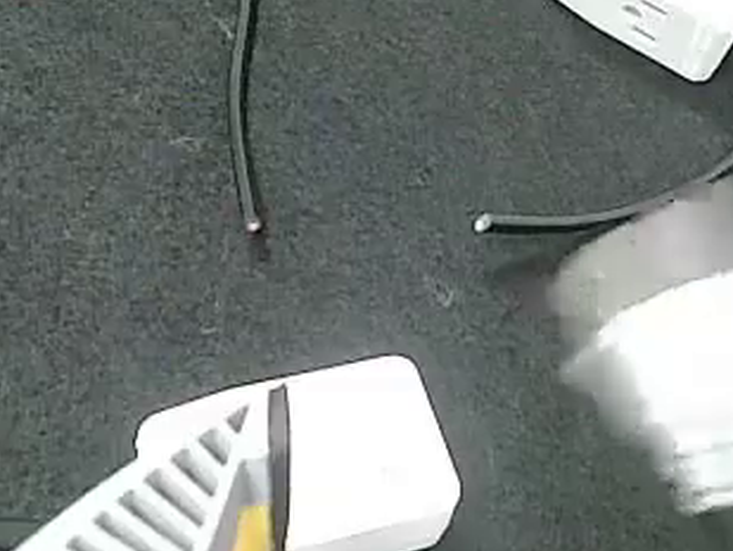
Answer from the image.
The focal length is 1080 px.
Q: Work out which of the spot at pixel (444, 526) and the spot at pixel (373, 195) is closer to the camera.
A: spot at pixel (444, 526)
Q: Relative to the camera, is the spot at pixel (406, 58) nearer than the white socket at (359, 466)? Answer yes or no.
A: No
Q: What distance is the spot at pixel (558, 345) from the camera at, in centimetres? No need to be exact.
A: 23
Q: Is the spot at pixel (145, 309) more remote from the camera than the spot at pixel (364, 533)? Answer yes or no.
A: Yes
Q: How far does the spot at pixel (131, 274) lie from the point of view of this shot, in centimetres? No need to be exact.
A: 21
